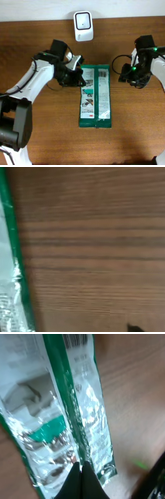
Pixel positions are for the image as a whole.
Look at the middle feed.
Query: What's the depth to the spot at (103, 328) (centimetres)? Tell me briefly.
Result: Somewhere near 19.3 centimeters.
Query: What's the depth to the spot at (42, 252) (centimetres)? Tell me briefly.
Result: Somewhere near 17.9 centimeters.
Query: What's the depth to the spot at (46, 239) (centimetres)? Tell me briefly.
Result: Somewhere near 17.4 centimeters.
Query: What's the depth to the spot at (78, 172) (centimetres)? Tell me briefly.
Result: Somewhere near 15.2 centimeters.
Query: What's the depth to the spot at (74, 186) (centimetres)? Tell me briefly.
Result: Somewhere near 15.6 centimeters.
